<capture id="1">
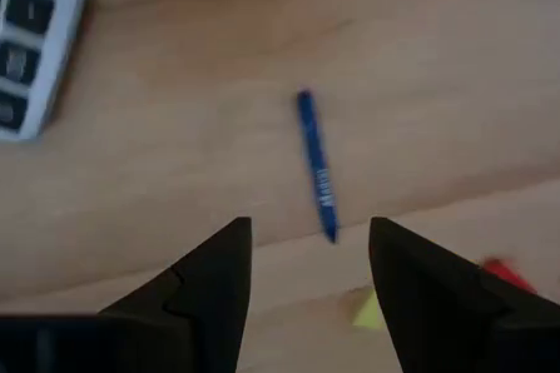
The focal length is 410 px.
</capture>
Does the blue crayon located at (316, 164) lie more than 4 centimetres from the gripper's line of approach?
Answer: no
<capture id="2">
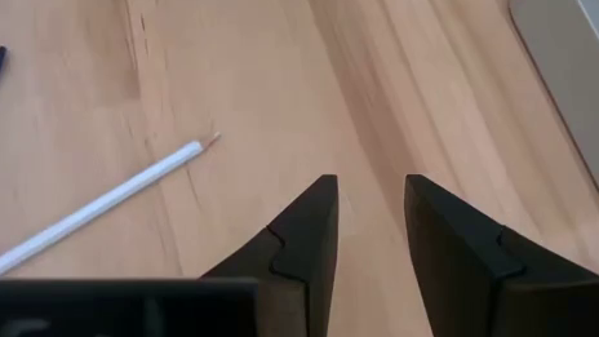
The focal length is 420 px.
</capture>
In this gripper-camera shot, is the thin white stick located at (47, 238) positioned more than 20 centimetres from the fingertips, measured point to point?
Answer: no
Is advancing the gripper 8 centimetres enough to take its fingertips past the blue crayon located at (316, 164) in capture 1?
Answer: no
